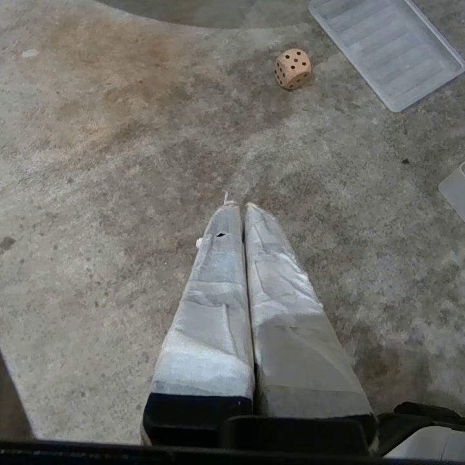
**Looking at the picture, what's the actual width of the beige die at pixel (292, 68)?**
Best guess: 6.2cm.

